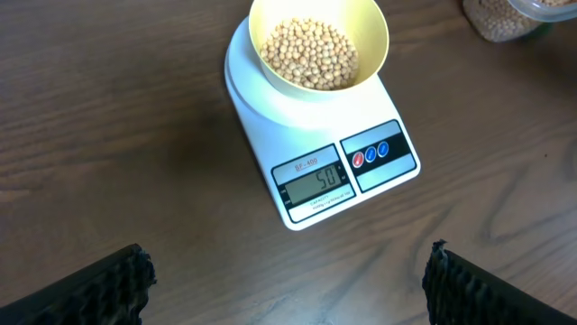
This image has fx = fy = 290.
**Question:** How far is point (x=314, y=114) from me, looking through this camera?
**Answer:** 27.0 centimeters

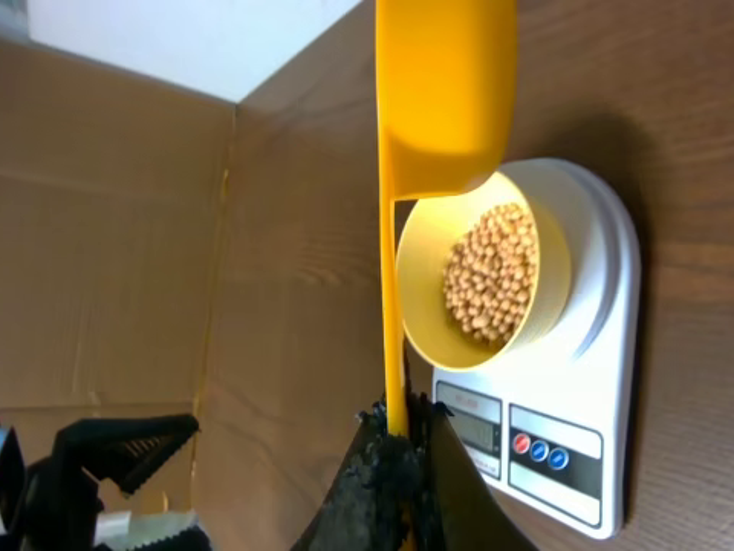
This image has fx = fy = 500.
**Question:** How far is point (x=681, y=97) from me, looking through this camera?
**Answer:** 26.7 centimeters

